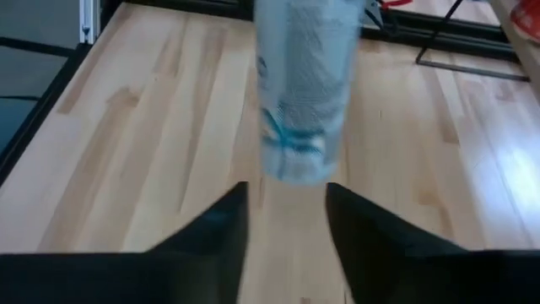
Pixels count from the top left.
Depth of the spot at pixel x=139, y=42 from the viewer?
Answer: 41.3 cm
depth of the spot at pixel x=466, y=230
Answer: 31.2 cm
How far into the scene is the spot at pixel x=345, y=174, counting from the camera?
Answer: 33.4 cm
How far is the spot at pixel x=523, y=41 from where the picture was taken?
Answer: 26.5 cm
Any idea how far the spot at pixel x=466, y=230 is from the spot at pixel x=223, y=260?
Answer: 35.1 cm
